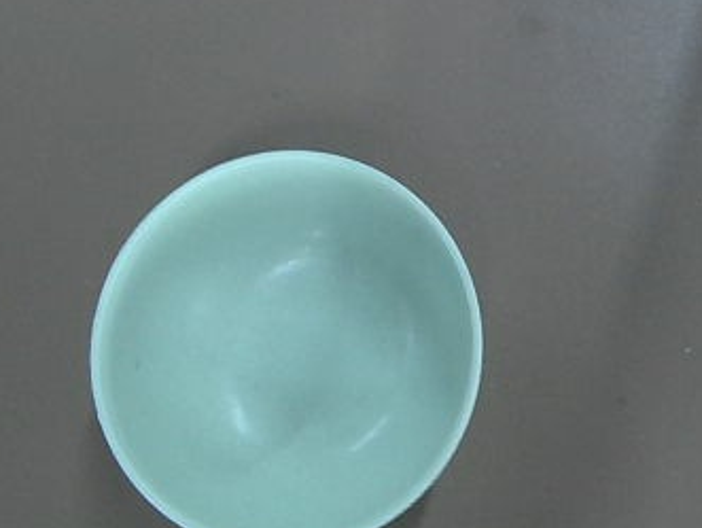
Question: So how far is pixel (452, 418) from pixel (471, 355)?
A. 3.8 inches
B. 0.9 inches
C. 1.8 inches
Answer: B. 0.9 inches

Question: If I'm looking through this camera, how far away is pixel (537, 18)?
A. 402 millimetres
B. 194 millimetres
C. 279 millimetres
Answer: A. 402 millimetres

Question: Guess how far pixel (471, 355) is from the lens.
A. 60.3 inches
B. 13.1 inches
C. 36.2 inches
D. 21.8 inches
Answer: B. 13.1 inches

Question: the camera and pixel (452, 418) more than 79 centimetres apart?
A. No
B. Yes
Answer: A. No

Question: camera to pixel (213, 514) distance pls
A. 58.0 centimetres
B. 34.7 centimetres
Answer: B. 34.7 centimetres

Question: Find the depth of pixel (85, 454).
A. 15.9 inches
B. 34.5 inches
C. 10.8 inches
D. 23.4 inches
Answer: A. 15.9 inches

